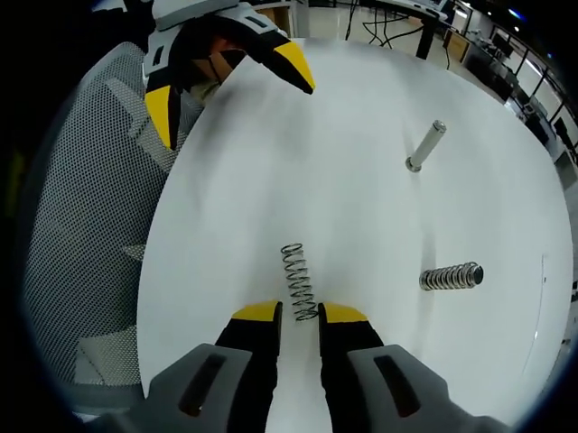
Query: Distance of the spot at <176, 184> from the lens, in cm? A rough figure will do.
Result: ~17 cm.
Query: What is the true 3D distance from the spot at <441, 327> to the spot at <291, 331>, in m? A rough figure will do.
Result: ~0.13 m.
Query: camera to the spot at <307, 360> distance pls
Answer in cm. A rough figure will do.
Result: ~11 cm.
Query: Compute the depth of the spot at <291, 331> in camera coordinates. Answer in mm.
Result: ~118 mm.
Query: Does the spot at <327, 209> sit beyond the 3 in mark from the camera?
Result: Yes.
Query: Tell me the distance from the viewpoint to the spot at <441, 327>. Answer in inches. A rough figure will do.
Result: ~4 in.
